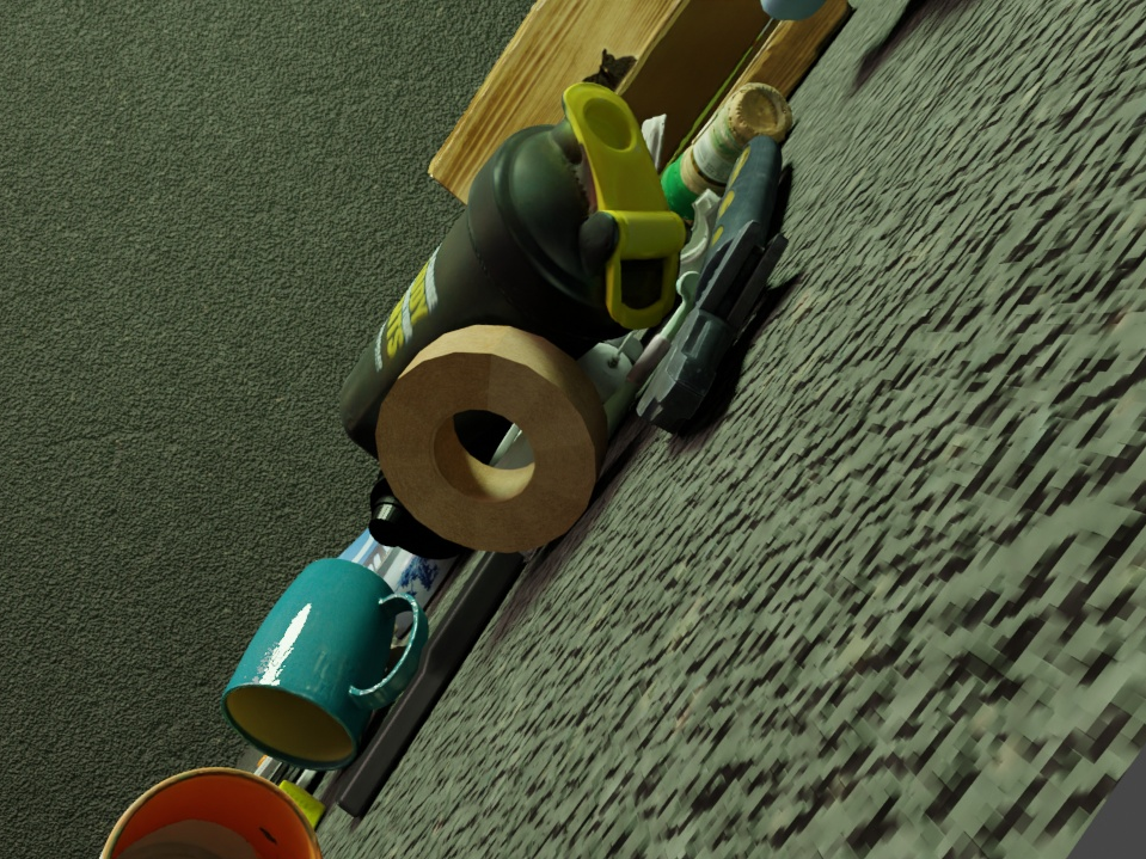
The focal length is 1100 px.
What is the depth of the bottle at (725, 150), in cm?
66.6
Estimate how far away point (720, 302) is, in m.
0.43
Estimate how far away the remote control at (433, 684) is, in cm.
50.0
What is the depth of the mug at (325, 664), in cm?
64.3
